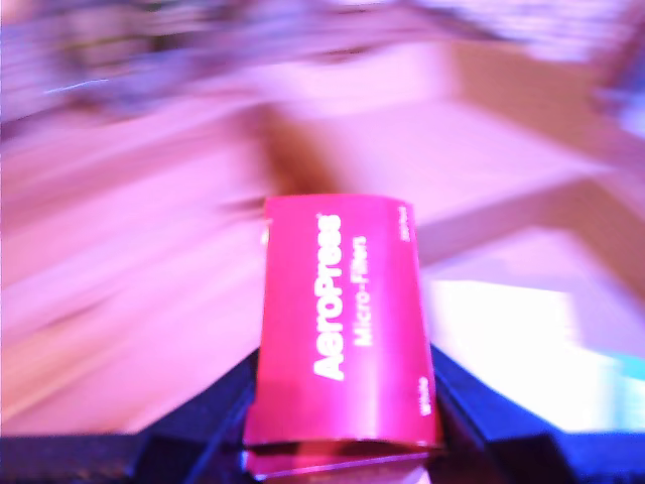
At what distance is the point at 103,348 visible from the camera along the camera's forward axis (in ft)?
0.998

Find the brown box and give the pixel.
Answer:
[504, 217]

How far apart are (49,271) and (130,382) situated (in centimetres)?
12.1

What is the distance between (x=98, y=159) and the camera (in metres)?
0.439

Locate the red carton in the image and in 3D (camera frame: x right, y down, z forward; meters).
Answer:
(342, 318), at (0.003, 0.015, 0.095)

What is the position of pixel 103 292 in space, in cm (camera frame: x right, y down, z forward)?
(-16.3, 3.4, 33.5)

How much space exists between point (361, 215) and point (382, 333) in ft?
0.097

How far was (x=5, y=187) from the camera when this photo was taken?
403 mm

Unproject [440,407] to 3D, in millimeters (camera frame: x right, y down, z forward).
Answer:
(23, 32, 91)

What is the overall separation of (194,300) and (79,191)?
0.170 metres

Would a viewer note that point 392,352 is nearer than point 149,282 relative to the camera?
Yes

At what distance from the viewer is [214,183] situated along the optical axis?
42.1 cm

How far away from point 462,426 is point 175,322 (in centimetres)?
27.3

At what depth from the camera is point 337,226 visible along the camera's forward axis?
0.350 feet

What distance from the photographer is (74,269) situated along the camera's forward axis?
0.347 meters

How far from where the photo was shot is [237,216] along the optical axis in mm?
392

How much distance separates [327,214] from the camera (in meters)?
0.109

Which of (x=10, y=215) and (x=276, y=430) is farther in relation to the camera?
(x=10, y=215)

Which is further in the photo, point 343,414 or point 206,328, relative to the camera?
point 206,328
